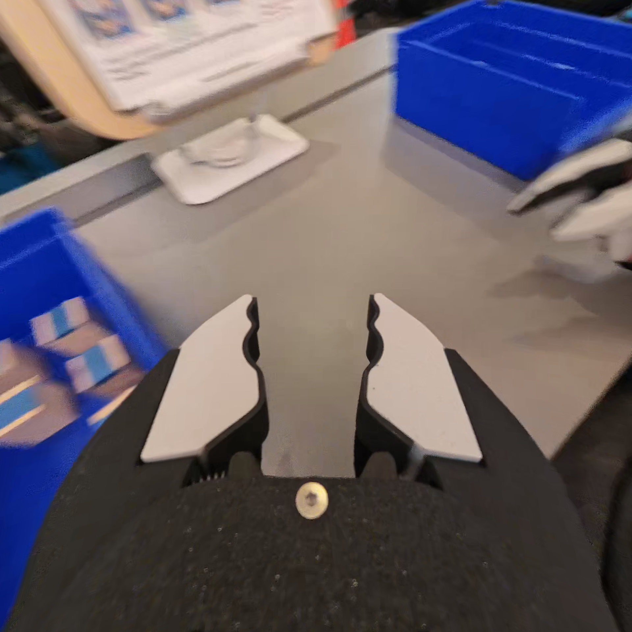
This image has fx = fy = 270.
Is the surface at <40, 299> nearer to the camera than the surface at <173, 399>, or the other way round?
The surface at <173, 399>
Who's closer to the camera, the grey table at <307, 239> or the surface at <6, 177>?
The grey table at <307, 239>
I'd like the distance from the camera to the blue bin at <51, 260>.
Around 28.2 cm
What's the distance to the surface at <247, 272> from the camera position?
Around 33.3 cm
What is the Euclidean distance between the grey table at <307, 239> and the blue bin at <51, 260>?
Around 28.2 cm
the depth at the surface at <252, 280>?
Around 32.6 cm
